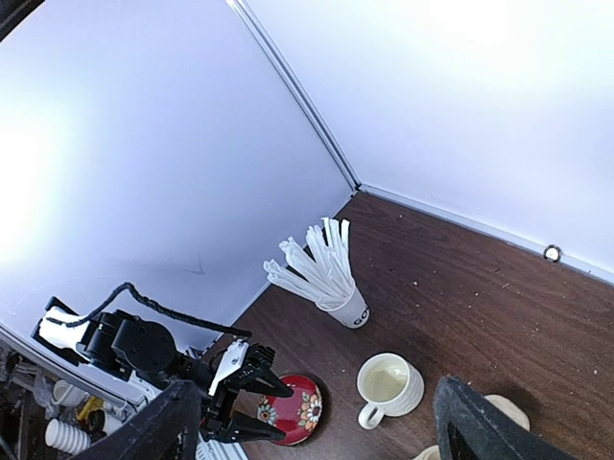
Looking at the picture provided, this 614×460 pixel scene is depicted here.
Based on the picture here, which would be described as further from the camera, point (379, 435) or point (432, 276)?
point (432, 276)

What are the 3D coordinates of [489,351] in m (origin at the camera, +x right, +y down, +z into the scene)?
(0.312, 0.217, 0.485)

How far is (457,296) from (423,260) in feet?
0.416

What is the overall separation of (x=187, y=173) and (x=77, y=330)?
0.474 m

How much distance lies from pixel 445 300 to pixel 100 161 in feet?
2.613

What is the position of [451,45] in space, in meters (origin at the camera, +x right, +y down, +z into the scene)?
(0.214, -0.280, 0.415)

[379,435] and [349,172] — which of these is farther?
[349,172]

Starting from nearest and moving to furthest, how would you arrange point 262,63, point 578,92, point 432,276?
point 578,92 → point 432,276 → point 262,63

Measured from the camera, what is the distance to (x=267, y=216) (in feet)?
2.972

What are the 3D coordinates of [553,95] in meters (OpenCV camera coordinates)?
(0.335, -0.184, 0.340)

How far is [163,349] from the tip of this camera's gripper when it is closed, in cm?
28.0

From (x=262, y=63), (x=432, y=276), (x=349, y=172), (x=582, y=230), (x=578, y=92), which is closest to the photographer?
(x=578, y=92)

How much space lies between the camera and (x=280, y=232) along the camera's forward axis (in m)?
0.947

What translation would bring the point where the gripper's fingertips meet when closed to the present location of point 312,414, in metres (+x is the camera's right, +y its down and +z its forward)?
(-0.001, 0.311, 0.475)

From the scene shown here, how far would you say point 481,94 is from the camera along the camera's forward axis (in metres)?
0.444

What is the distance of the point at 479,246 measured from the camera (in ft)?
2.087

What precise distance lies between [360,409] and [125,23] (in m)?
0.939

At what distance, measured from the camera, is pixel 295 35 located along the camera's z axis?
668 millimetres

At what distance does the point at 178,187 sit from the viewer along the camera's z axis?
2.431ft

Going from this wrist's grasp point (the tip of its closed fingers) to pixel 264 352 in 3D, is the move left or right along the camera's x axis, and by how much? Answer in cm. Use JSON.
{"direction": "left", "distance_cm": 5.2}

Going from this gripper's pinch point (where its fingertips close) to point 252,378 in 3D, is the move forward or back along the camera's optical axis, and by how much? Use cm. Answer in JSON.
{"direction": "forward", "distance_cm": 23.7}

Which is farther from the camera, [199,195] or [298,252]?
[199,195]

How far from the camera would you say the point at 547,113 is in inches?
14.51

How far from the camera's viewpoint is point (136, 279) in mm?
743

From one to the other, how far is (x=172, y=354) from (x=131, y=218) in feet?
1.648

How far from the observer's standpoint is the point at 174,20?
0.600 metres

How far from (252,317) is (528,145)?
75.6cm
